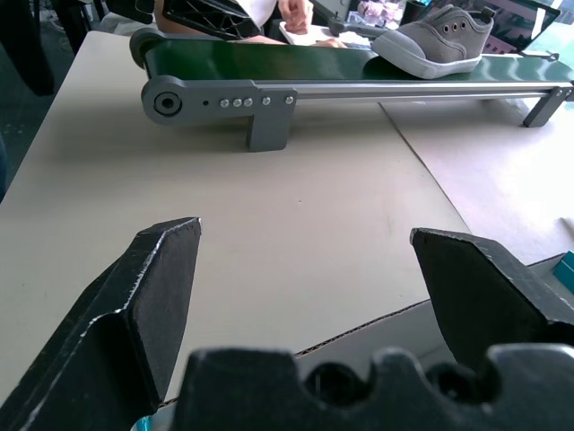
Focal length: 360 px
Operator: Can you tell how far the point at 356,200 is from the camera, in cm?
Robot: 32.7
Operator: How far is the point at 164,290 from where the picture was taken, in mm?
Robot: 73
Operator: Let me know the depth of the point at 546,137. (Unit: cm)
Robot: 50.3
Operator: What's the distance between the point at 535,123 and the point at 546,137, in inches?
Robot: 1.0
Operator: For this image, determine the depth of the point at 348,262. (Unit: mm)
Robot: 271
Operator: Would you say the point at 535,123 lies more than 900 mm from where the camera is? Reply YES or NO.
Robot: NO
